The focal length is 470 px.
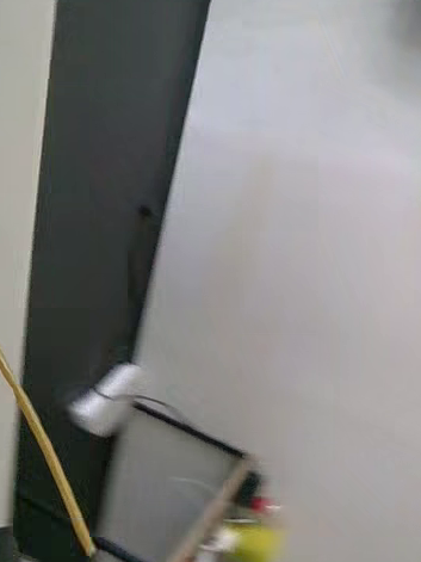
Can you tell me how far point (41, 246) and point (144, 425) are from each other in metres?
1.121

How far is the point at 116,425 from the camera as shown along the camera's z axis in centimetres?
221.2

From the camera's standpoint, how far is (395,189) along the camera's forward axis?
5.324 feet

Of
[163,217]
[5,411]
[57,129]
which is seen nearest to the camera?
[5,411]

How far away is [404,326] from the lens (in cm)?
167.3

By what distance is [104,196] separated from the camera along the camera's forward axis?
164.3 centimetres

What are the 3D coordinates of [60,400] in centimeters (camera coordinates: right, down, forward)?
(-58.1, 46.2, 179.4)

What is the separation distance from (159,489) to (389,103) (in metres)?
1.947

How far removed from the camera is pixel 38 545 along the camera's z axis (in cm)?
198.4

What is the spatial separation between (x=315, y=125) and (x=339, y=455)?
4.144 ft

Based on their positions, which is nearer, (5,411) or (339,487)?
(5,411)

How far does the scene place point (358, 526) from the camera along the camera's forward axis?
71.99 inches

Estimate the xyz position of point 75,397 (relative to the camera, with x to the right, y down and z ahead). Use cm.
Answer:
(-54.7, 47.5, 188.2)

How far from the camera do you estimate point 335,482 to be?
1845 mm

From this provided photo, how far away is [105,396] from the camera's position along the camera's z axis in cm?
202.9

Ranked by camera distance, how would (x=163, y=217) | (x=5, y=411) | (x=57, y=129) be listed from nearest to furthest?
(x=5, y=411) → (x=57, y=129) → (x=163, y=217)

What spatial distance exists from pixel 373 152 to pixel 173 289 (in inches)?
37.52

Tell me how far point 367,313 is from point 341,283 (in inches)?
5.73

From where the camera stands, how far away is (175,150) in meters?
1.947

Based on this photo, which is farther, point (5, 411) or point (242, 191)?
point (242, 191)

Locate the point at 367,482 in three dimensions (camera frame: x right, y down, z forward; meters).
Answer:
(0.623, 0.797, 1.793)

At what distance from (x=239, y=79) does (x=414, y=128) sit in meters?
0.651

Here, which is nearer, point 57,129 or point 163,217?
point 57,129
